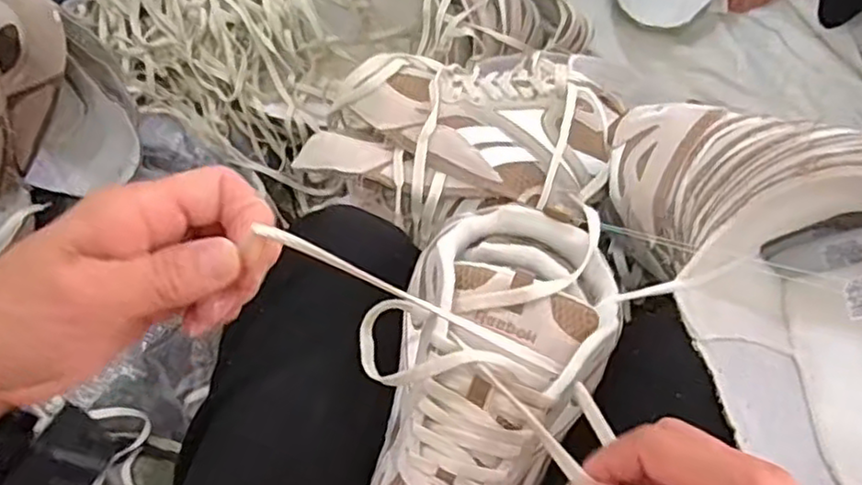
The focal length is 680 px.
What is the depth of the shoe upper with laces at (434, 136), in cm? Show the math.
Edges: (297, 155), (609, 155)
Actual size: about 23.7 cm
Size in the image = 609 - 297 = 312 px
Distance from the camera = focal length * actual size / size in the image = 680 * 23.7 / 312 = 51.7 cm
